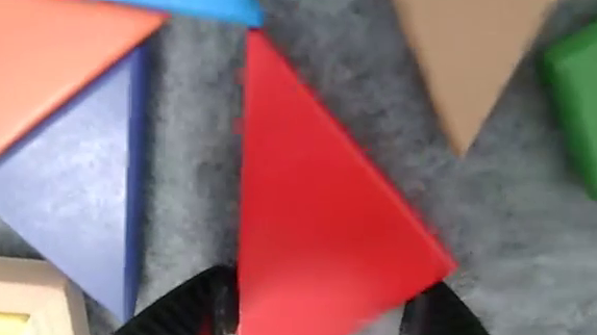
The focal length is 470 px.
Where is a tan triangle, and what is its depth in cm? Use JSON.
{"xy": [467, 24], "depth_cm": 7.5}
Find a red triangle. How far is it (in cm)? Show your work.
Pixel: (326, 222)
Opposite edges: (240, 214), (416, 218)
Apparent span = √((416 − 240)² + (218 − 214)²) = 176 px
True span ≈ 3.8 cm
Distance from the camera = focal length × true span ÷ apparent span = 470 × 3.8 ÷ 176 = 10.1 cm
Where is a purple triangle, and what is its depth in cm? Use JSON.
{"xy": [76, 185], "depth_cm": 10.0}
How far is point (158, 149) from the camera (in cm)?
10.3
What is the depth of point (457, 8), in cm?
7.4
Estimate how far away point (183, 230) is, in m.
0.11
